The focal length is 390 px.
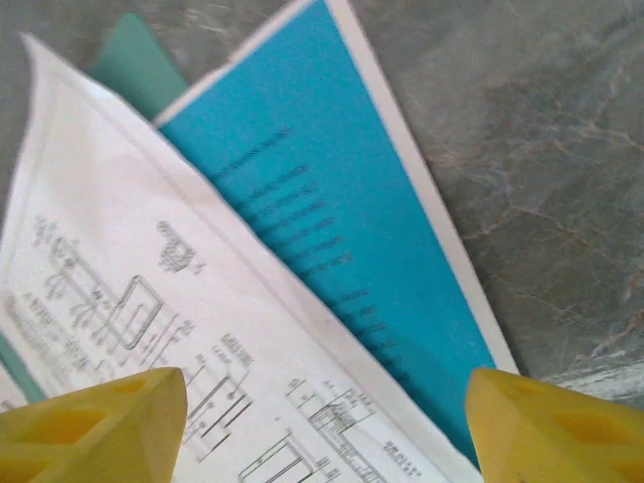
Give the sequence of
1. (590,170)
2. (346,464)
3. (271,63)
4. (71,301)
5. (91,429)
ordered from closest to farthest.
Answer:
(91,429) < (590,170) < (271,63) < (346,464) < (71,301)

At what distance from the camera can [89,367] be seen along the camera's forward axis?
0.716 feet

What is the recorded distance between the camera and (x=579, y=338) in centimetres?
10.6

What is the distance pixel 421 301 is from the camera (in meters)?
0.122

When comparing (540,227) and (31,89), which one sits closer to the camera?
(540,227)

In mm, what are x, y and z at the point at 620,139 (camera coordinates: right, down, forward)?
(68, -23, 90)

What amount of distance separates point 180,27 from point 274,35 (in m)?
0.039

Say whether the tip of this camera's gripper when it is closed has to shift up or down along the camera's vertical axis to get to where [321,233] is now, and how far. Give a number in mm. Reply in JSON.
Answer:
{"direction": "up", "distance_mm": 37}

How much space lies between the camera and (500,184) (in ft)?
0.341

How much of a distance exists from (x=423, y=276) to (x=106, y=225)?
5.63 inches

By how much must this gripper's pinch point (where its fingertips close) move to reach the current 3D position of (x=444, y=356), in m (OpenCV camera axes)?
(0.037, 0.002, 0.030)

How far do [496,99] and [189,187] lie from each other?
0.108 meters

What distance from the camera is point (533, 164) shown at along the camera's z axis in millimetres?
99

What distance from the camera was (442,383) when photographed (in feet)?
0.413

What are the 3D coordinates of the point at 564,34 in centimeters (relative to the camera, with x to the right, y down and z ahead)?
(5.5, -4.7, 9.0)

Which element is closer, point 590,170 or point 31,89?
point 590,170

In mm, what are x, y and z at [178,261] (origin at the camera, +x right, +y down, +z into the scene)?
(-61, 9, 162)

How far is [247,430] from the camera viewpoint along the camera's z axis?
17.1 cm

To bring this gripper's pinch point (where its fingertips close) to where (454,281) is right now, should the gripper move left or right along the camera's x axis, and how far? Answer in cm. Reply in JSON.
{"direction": "right", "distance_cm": 3.7}

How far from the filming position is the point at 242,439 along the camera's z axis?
0.175 meters

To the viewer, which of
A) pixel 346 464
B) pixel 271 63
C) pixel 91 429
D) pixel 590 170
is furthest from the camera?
pixel 346 464

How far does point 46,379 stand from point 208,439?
0.138 meters

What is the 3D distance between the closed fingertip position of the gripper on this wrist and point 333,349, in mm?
46

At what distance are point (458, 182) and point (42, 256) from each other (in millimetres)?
218

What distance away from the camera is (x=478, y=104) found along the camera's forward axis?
0.332ft

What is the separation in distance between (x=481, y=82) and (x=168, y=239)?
0.419ft

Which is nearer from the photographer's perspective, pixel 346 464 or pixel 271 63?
pixel 271 63
